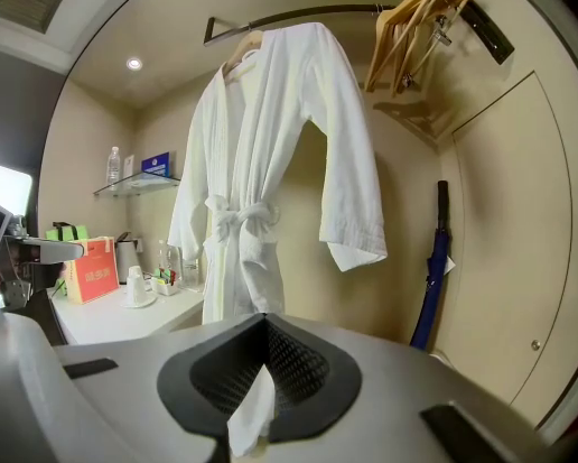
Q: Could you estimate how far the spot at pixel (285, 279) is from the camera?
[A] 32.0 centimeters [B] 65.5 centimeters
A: B
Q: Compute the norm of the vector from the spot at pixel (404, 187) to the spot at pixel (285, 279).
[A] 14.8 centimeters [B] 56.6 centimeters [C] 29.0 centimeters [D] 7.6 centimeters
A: B
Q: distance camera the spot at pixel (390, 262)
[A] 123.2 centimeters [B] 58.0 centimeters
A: B
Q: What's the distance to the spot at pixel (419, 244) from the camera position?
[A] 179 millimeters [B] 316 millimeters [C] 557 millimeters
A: C
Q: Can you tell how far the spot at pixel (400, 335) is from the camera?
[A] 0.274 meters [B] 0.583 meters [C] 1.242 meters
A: B
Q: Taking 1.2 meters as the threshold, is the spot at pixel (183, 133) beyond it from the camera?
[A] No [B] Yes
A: A
